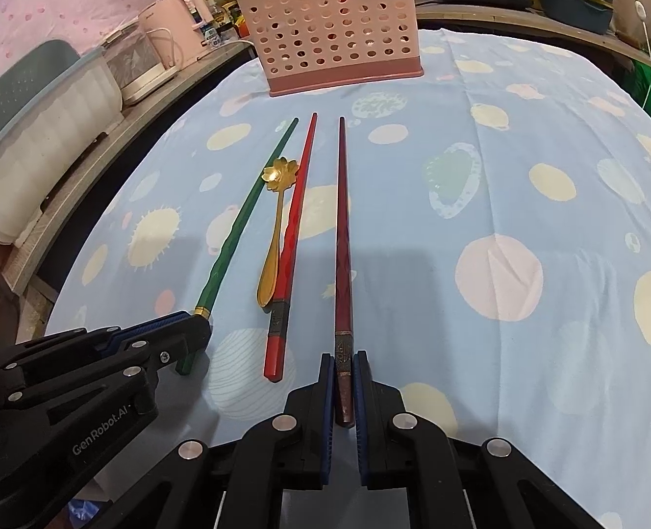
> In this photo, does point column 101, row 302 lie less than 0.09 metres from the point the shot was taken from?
No
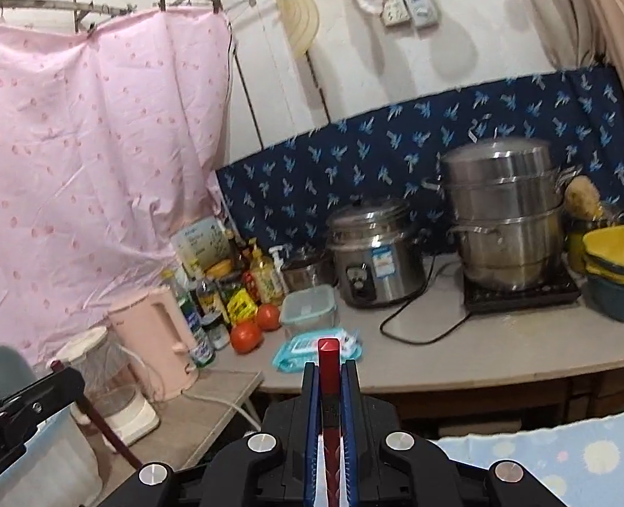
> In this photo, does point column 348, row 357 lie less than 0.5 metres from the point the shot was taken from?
No
